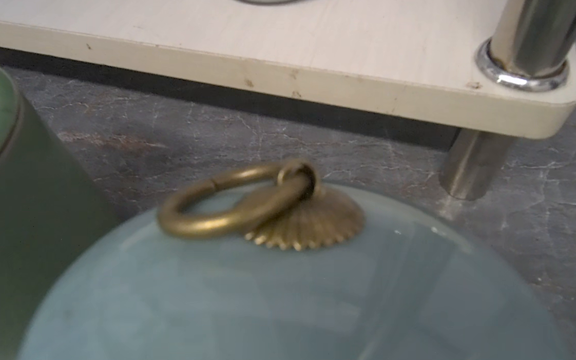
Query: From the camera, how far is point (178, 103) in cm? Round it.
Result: 23cm
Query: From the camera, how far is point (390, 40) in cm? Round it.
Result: 15cm
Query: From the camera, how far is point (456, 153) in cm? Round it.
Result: 16cm
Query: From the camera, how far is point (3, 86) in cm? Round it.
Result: 11cm
